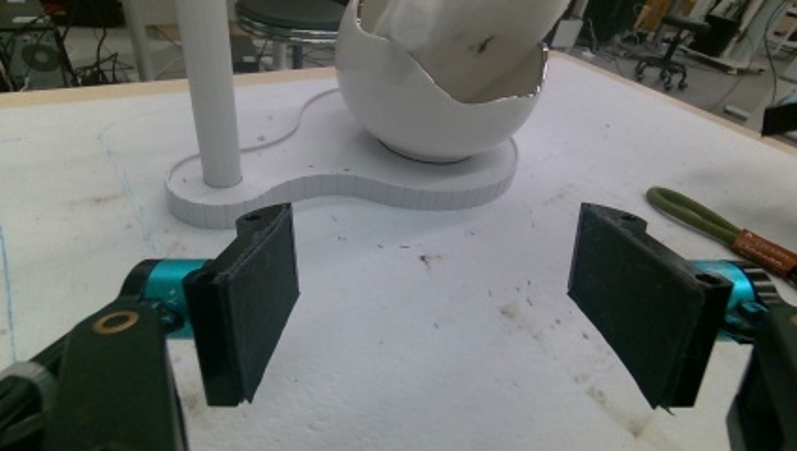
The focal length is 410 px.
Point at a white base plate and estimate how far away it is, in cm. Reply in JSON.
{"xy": [329, 162], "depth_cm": 25.9}
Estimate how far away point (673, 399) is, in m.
0.074
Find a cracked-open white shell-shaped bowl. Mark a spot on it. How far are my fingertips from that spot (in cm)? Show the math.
Where the fingertips would meet: at (433, 252), depth ≈ 11.4 cm
Cracked-open white shell-shaped bowl: at (435, 128), depth ≈ 23.4 cm
Ahead = object depth - fingertip depth = 23.4 - 11.4 = 12.0 cm
Right of the fingertips ≈ 1.1 cm
Down from the fingertips ≈ -6.3 cm
Straight-line distance = √(ahead² + right² + down²) = √(12.0² + 1.1² + (-6.3)²) = 13.6 cm
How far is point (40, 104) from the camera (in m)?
0.283
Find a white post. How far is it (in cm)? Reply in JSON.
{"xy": [217, 164], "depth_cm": 21.6}
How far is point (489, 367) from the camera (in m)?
0.177
